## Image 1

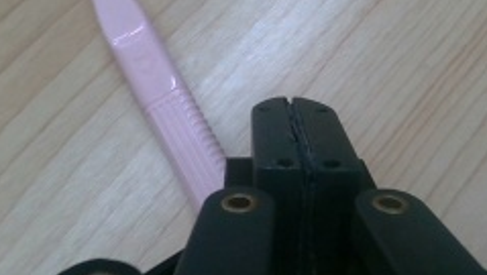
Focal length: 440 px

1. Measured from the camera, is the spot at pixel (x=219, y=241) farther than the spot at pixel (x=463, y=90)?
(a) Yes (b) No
b
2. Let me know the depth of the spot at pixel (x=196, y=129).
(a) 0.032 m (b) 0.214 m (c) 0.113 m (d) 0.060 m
c
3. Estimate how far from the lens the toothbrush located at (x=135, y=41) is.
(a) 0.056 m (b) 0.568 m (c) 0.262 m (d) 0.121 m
d
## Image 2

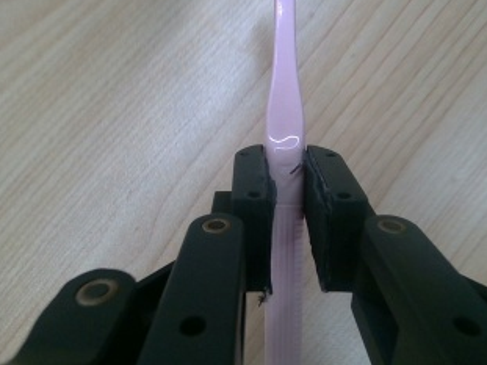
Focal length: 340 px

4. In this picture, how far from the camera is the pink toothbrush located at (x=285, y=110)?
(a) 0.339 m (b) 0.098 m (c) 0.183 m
b
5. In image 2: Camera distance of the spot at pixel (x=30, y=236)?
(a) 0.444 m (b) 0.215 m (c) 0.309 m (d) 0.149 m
d
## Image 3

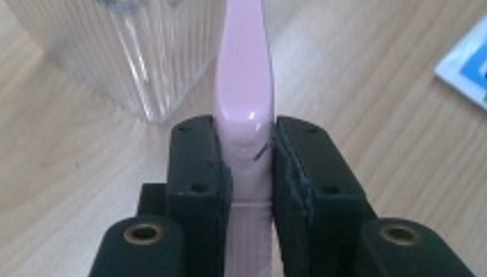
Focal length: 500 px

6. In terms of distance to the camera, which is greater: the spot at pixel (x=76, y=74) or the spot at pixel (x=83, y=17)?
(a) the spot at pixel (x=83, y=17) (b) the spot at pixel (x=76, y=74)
b
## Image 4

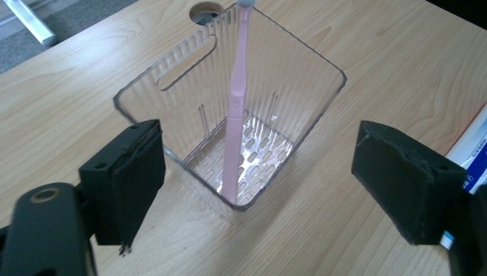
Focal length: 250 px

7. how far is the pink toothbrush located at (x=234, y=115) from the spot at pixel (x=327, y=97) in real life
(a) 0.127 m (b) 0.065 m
b
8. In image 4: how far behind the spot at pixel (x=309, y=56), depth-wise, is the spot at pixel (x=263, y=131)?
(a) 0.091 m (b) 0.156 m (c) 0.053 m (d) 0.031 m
a
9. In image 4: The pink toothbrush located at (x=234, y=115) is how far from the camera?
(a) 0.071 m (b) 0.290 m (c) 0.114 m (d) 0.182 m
d
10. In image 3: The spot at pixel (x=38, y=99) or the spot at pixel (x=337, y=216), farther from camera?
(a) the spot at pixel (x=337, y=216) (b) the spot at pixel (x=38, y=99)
b
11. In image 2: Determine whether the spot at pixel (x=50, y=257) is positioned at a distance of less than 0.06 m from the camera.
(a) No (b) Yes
a
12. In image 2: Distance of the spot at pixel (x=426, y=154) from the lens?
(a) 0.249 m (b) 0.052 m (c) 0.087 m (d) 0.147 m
d
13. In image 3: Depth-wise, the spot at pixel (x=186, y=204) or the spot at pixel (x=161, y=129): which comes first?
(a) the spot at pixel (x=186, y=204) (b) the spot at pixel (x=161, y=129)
a
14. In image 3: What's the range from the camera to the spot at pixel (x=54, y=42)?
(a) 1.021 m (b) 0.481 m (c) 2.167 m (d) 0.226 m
d
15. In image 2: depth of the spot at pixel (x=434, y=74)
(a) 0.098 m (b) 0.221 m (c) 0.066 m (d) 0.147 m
d
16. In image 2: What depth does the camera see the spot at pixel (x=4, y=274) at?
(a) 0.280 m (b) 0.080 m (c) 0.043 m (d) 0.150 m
d
